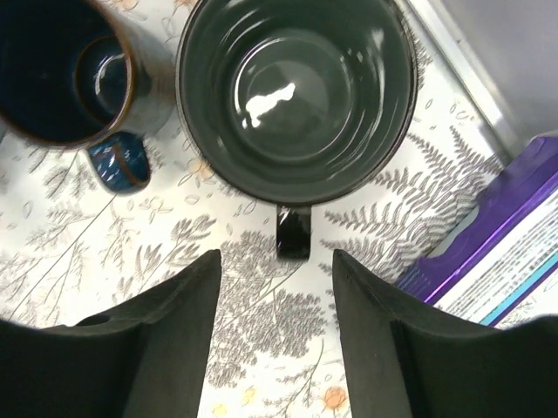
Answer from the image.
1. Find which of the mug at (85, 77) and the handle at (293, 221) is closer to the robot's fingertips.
handle
